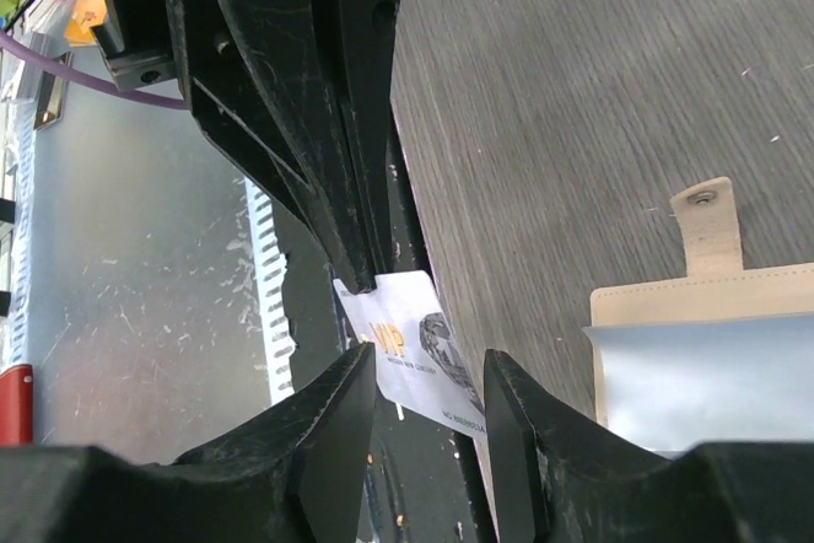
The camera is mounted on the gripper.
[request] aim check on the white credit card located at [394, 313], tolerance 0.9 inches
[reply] Yes.
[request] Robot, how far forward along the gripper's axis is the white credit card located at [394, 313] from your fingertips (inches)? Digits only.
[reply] 0.7
